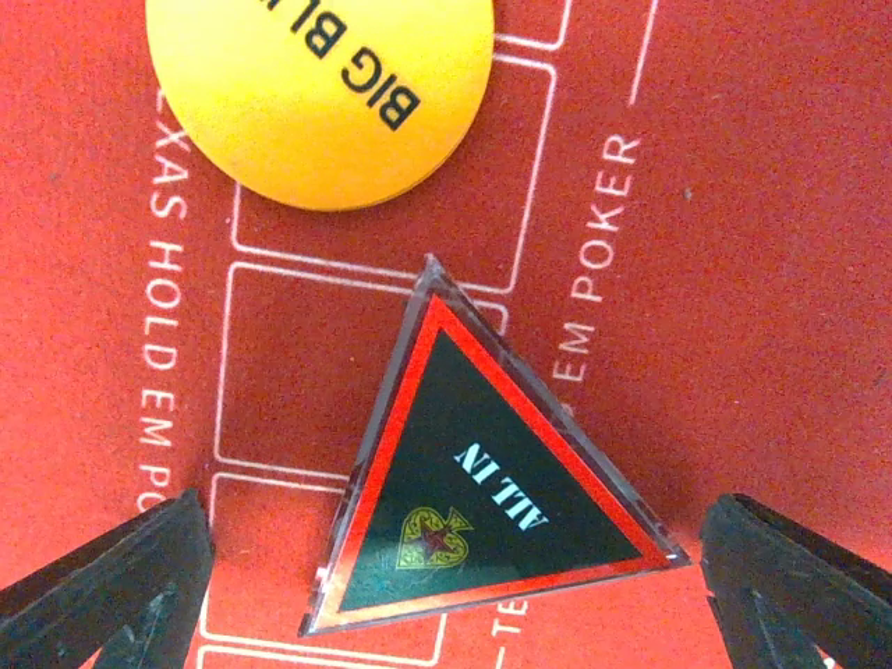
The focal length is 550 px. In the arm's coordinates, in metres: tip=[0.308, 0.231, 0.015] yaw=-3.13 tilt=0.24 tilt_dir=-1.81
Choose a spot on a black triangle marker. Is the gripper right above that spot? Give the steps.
Black triangle marker: at (481, 498)
Spot straight below the gripper: (456, 526)
Gap right in the picture: about 0.003 m
Gap up in the picture: about 0.009 m
Picture right, in the arm's axes = (cos(yaw), sin(yaw)) = (cos(-3.13), sin(-3.13)) = (-1.000, -0.012)
Picture up, in the arm's axes = (-sin(yaw), cos(yaw)) = (0.012, -1.000)
Move = gap right * picture right + gap up * picture up = 0.003 * (-1.000, -0.012) + 0.009 * (0.012, -1.000) = (-0.003, -0.009) m
Target = tip + move = (0.308, 0.231) + (-0.003, -0.009) = (0.305, 0.222) m
Length of the move = sqrt((-0.003)^2 + (-0.009)^2) = 0.009 m
Lined up (within 0.02 m)? 0.009 < 0.02, so yes
